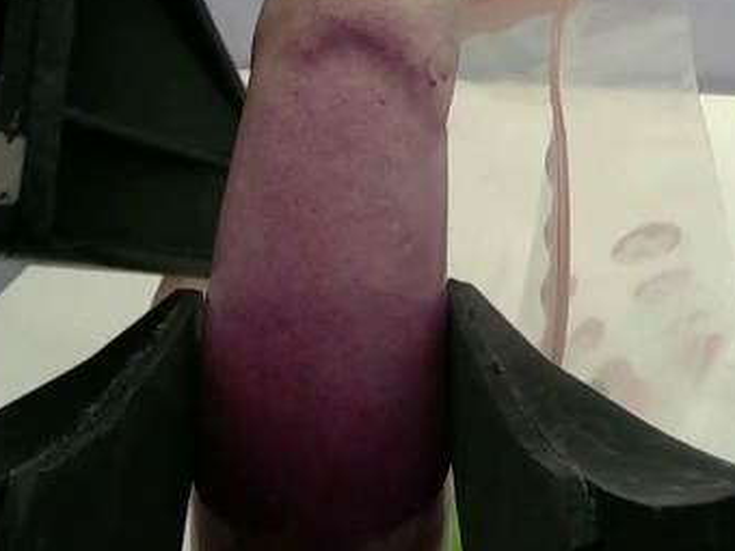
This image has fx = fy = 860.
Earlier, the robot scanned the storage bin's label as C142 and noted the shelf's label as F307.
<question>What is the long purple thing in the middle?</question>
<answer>It looks like an eggplant.</answer>
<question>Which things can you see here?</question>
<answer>There is a purple eggplant between dark gripper fingers, a clear plastic bag, and a black object at the upper left.</answer>
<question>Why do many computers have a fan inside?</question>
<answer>The fan moves air through the computer to keep its parts from overheating.</answer>
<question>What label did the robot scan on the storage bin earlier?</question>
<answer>C142</answer>
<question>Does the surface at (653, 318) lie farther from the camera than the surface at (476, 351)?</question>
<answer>yes</answer>
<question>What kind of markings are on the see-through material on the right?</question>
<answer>Faint reddish, rounded shapes</answer>
